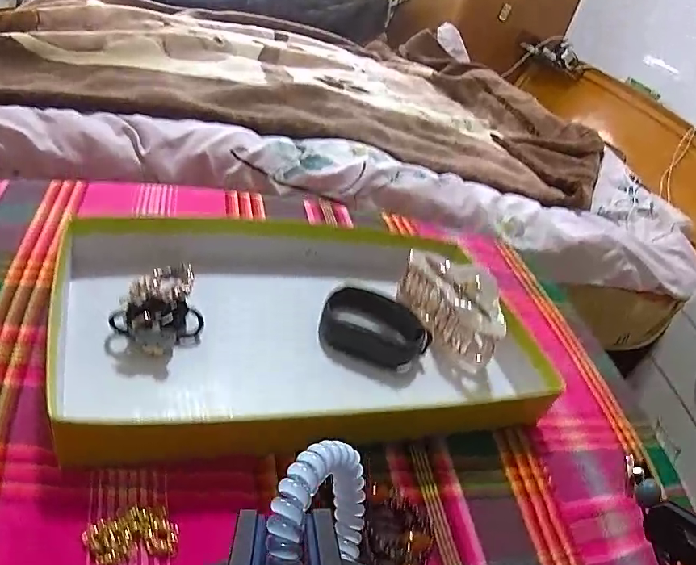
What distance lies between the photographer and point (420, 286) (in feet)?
1.09

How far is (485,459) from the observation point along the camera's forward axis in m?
0.26

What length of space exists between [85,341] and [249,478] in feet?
0.37

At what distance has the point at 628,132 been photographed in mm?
1595

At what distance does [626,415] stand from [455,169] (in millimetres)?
620

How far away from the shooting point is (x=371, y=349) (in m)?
0.28

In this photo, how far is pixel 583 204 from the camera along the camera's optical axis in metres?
1.03

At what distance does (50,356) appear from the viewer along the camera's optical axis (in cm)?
17.5

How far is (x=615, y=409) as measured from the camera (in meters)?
0.35

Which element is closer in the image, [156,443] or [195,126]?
[156,443]

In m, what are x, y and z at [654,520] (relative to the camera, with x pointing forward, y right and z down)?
(0.166, 0.136, 0.091)

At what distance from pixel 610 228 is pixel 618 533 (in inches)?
35.01

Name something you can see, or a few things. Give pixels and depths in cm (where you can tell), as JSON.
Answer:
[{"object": "yellow-rimmed tray", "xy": [295, 432], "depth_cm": 20.5}, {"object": "pale blue spiral hair tie", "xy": [319, 468]}]

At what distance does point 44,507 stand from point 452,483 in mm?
195

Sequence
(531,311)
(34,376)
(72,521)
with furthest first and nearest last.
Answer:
(531,311), (34,376), (72,521)

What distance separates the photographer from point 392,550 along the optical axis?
18.5cm

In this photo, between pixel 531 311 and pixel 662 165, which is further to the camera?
pixel 662 165

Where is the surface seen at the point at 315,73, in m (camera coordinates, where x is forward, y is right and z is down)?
(1.200, -0.068, -0.545)
